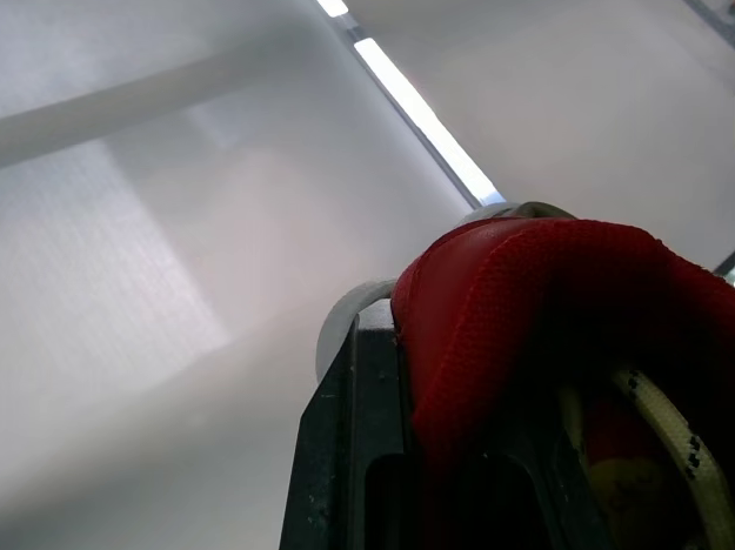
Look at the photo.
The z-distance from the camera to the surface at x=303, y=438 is 6.2 centimeters.
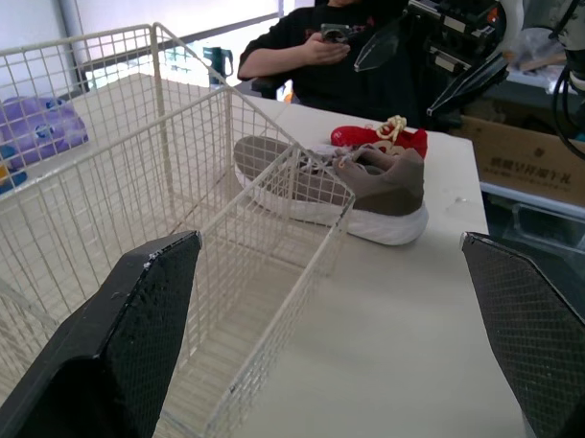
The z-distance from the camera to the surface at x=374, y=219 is 44.9 centimeters.
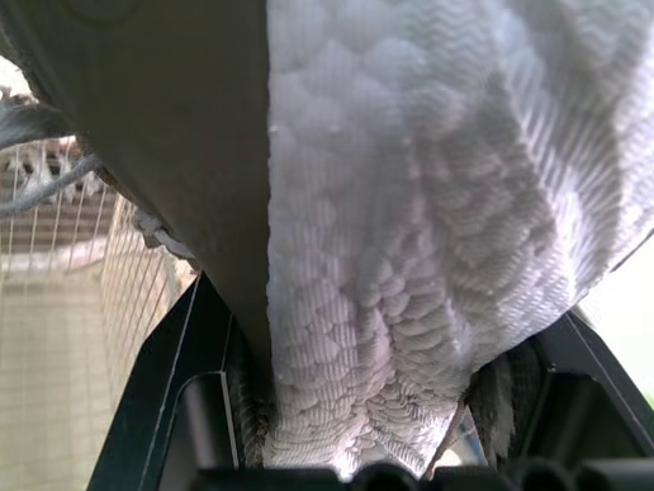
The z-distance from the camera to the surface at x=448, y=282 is 5.9 centimeters.
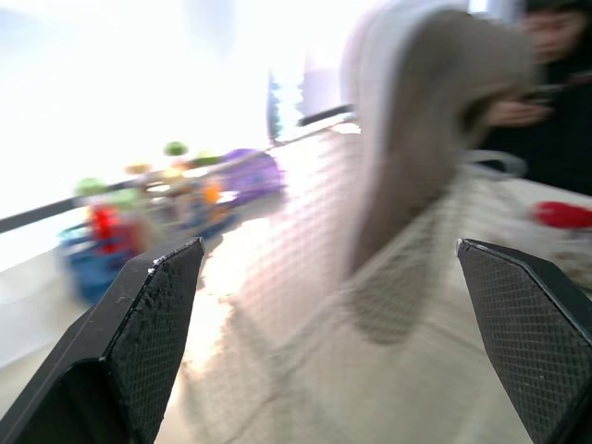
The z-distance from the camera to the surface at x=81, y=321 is 6.2 centimeters.
